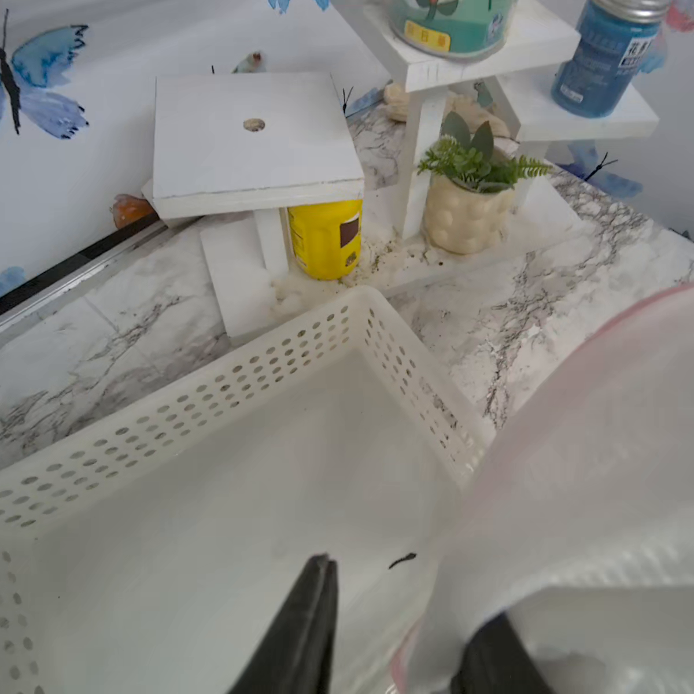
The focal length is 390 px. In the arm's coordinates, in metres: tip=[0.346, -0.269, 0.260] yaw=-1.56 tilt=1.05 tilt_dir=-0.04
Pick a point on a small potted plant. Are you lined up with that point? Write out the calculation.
Small potted plant: at (476, 177)
Where the gripper would land if lowered straight down: (357, 607)
Gap right in the image ≈ 0.103 m
Gap up in the image ≈ 0.347 m
Image right, in the arm's axes = (cos(yaw), sin(yaw)) = (cos(-1.56), sin(-1.56)) = (0.011, -1.000)
Image up, in the arm's axes = (-sin(yaw), cos(yaw)) = (1.000, 0.011)
Move = gap right × image right + gap up × image up = 0.103 × (0.011, -1.000) + 0.347 × (1.000, 0.011) = (0.348, -0.099) m
Target = tip + move = (0.346, -0.269) + (0.348, -0.099) = (0.694, -0.368) m
Length of the move = √(0.348² + (-0.099)²) = 0.362 m
Lined up (within 0.02 m)? 0.362 ≥ 0.02, so no
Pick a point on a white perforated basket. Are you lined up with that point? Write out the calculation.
White perforated basket: at (106, 569)
Where the gripper would land if lowered straight down: (357, 607)
Gap right in the image ≈ -0.188 m
Gap up in the image ≈ 0.021 m
Image right, in the arm's axes = (cos(yaw), sin(yaw)) = (cos(-1.56), sin(-1.56)) = (0.011, -1.000)
Image up, in the arm's axes = (-sin(yaw), cos(yaw)) = (1.000, 0.011)
Move = gap right × image right + gap up × image up = -0.188 × (0.011, -1.000) + 0.021 × (1.000, 0.011) = (0.019, 0.188) m
Target = tip + move = (0.346, -0.269) + (0.019, 0.188) = (0.365, -0.081) m
Length of the move = √(0.019² + 0.188²) = 0.189 m
Lined up (within 0.02 m)? 0.189 ≥ 0.02, so no
